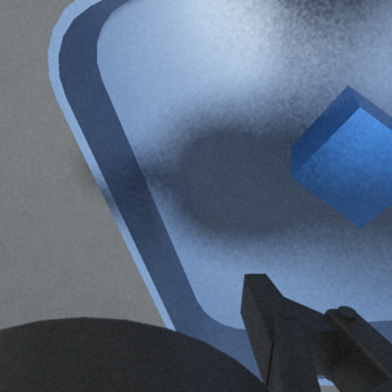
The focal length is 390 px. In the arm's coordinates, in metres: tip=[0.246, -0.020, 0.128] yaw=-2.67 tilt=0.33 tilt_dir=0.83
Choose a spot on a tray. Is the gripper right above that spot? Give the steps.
Tray: at (221, 149)
Going straight down, the gripper lands at: (193, 161)
Offset right in the picture ≈ 0.014 m
Offset up in the picture ≈ 0.010 m
Picture right, in the arm's axes = (cos(yaw), sin(yaw)) = (cos(-2.67), sin(-2.67)) = (-0.891, -0.454)
Picture up, in the arm's axes = (-sin(yaw), cos(yaw)) = (0.454, -0.891)
Move = offset right × picture right + offset up × picture up = 0.014 × (-0.891, -0.454) + 0.010 × (0.454, -0.891) = (-0.008, -0.015) m
New position = tip + move = (0.246, -0.020) + (-0.008, -0.015) = (0.238, -0.035) m
Distance to move = √((-0.008)² + (-0.015)²) = 0.017 m
Lined up (within 0.02 m)? 0.017 < 0.02, so yes
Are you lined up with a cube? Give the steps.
Cube: at (356, 158)
Going straight down, the gripper lands at: (193, 161)
Offset right in the picture ≈ 0.071 m
Offset up in the picture ≈ 0.027 m
Picture right, in the arm's axes = (cos(yaw), sin(yaw)) = (cos(-2.67), sin(-2.67)) = (-0.891, -0.454)
Picture up, in the arm's axes = (-sin(yaw), cos(yaw)) = (0.454, -0.891)
Move = offset right × picture right + offset up × picture up = 0.071 × (-0.891, -0.454) + 0.027 × (0.454, -0.891) = (-0.051, -0.056) m
New position = tip + move = (0.246, -0.020) + (-0.051, -0.056) = (0.195, -0.076) m
Distance to move = √((-0.051)² + (-0.056)²) = 0.076 m
Lined up (within 0.02 m)? 0.076 ≥ 0.02, so no
